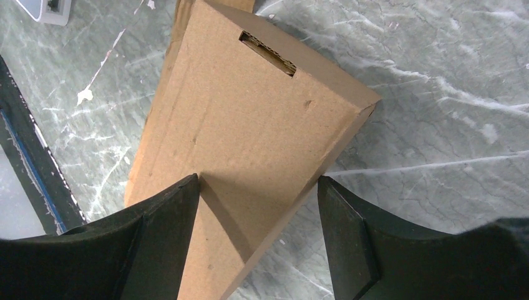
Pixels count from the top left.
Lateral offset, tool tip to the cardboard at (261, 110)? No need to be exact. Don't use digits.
two millimetres right
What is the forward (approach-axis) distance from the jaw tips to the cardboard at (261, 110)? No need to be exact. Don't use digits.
seven millimetres
